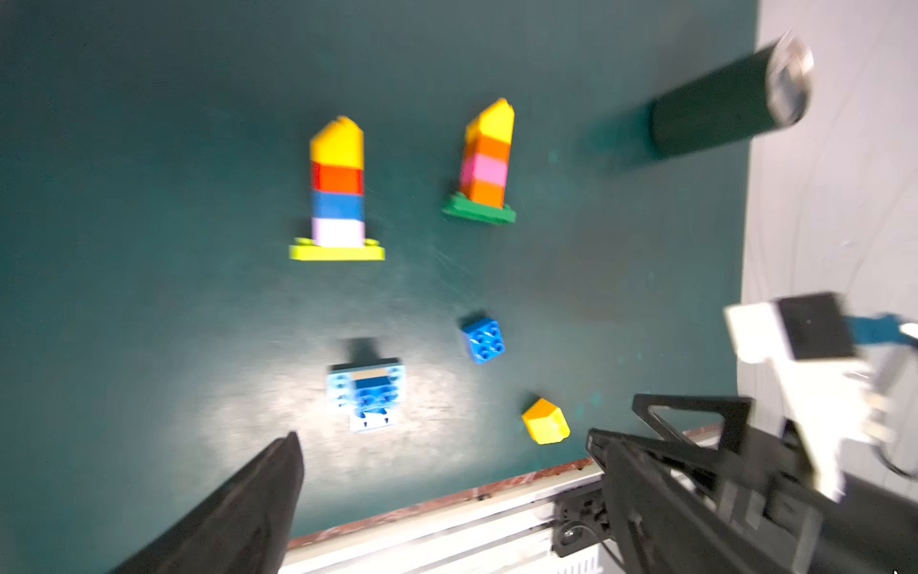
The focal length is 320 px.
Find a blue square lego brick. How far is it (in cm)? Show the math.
Pixel: (482, 333)
Edges: (478, 321), (491, 359)
Apparent span = √((491 − 478)² + (359 − 321)²) = 40 px
True span ≈ 3.9 cm
Distance = focal length × true span ÷ apparent span = 320 × 3.9 ÷ 40 = 31.2 cm
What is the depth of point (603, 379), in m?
0.401
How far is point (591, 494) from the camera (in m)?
0.390
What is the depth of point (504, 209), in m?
0.304
